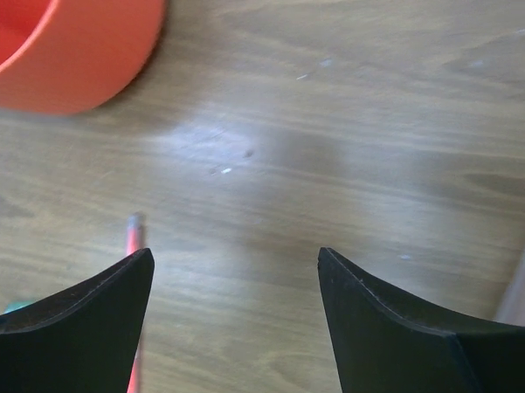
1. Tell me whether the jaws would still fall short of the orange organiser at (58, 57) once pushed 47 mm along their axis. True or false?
true
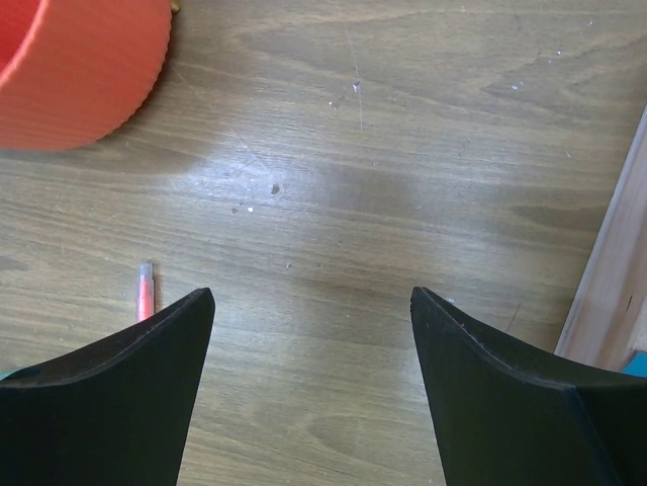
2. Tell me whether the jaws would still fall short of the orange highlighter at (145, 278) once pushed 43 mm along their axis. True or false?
true
